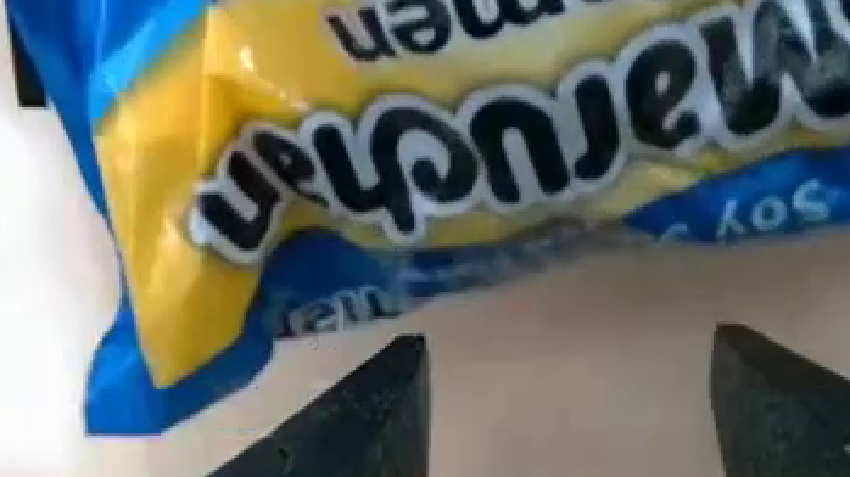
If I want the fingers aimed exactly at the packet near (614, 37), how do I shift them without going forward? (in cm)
0.1 centimetres to the right; 4.7 centimetres up
